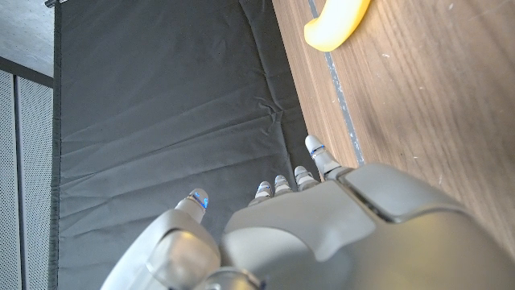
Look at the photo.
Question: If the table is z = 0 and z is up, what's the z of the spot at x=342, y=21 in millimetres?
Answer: 24 mm

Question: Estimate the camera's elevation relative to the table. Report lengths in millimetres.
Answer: 110 mm

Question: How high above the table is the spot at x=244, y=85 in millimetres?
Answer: 144 mm

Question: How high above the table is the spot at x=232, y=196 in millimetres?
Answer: 246 mm

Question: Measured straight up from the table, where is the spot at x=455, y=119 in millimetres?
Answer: 0 mm

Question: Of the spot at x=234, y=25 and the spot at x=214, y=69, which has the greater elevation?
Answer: the spot at x=214, y=69

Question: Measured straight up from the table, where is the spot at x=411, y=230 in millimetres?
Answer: 80 mm

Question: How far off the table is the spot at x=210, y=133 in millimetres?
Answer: 276 mm

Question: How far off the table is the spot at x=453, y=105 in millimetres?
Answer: 0 mm

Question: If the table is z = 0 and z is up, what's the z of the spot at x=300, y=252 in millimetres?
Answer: 109 mm

